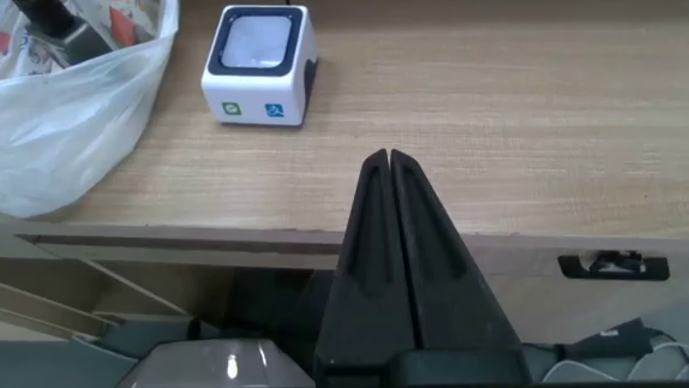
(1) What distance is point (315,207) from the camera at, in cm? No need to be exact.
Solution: The camera is separated from point (315,207) by 35 centimetres.
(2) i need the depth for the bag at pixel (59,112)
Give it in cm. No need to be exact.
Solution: Looking through the camera, the bag at pixel (59,112) is about 35 centimetres away.
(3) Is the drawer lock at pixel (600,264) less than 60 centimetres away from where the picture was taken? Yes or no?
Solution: Yes
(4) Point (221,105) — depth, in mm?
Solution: Along the camera's viewing axis, point (221,105) is 377 millimetres out.
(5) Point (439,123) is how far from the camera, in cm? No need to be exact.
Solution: Looking through the camera, point (439,123) is about 39 centimetres away.
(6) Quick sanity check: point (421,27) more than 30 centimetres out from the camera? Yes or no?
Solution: Yes
